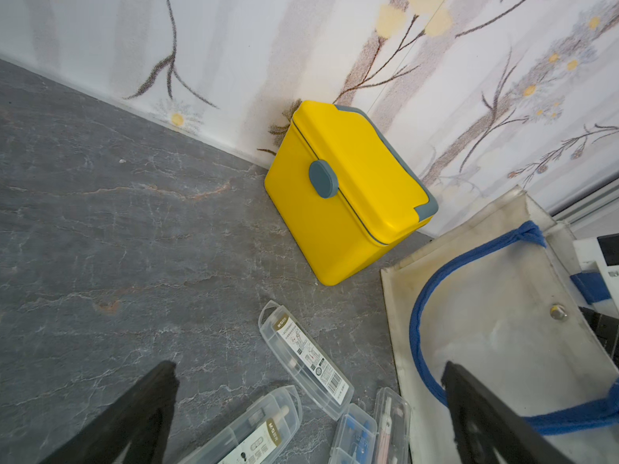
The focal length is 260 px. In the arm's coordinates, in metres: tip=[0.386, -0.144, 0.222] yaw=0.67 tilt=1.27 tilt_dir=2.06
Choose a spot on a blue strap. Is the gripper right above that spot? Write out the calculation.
Blue strap: pixel (591, 417)
Spot straight below the gripper: (185, 439)
Error right in the image ≈ 0.229 m
Error up in the image ≈ 0.006 m
Image right, in the arm's axes = (cos(yaw), sin(yaw)) = (cos(0.67), sin(0.67)) = (0.784, 0.621)
Image up, in the arm's axes = (-sin(yaw), cos(yaw)) = (-0.621, 0.784)
Move = error right × image right + error up × image up = 0.229 × (0.784, 0.621) + 0.006 × (-0.621, 0.784) = (0.176, 0.147) m
Goal = tip + move = (0.386, -0.144) + (0.176, 0.147) = (0.562, 0.003) m
Distance to move = √(0.176² + 0.147²) = 0.229 m
Lined up (within 0.02 m)? 0.229 ≥ 0.02, so no
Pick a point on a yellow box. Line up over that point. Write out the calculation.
Yellow box: pixel (352, 200)
Spot straight below the gripper: (185, 439)
Error right in the image ≈ 0.097 m
Error up in the image ≈ 0.203 m
Image right, in the arm's axes = (cos(yaw), sin(yaw)) = (cos(0.67), sin(0.67)) = (0.784, 0.621)
Image up, in the arm's axes = (-sin(yaw), cos(yaw)) = (-0.621, 0.784)
Move = error right × image right + error up × image up = 0.097 × (0.784, 0.621) + 0.203 × (-0.621, 0.784) = (-0.050, 0.219) m
Goal = tip + move = (0.386, -0.144) + (-0.050, 0.219) = (0.336, 0.075) m
Distance to move = √((-0.050)² + 0.219²) = 0.225 m
Already lined up (within 0.02 m)? 0.225 ≥ 0.02, so no
